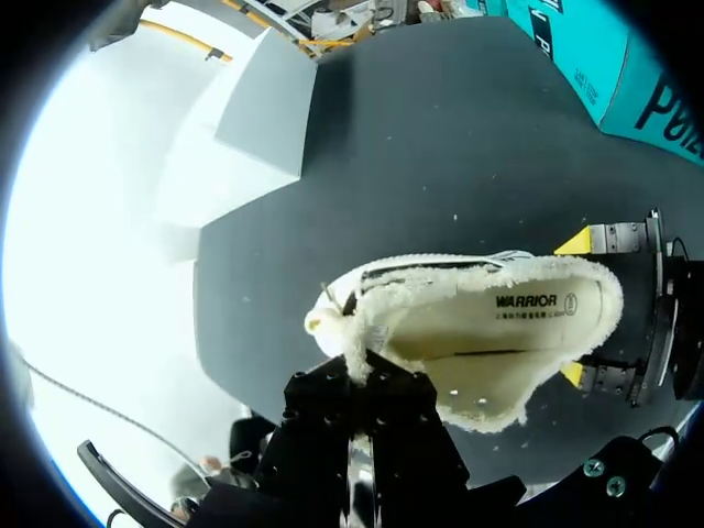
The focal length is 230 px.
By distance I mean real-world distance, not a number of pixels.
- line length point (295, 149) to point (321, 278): 19 cm
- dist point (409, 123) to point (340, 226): 15 cm
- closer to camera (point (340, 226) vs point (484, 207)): point (484, 207)
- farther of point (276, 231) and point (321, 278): point (276, 231)
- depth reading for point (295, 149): 29 cm
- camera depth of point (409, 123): 23 cm
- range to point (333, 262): 26 cm
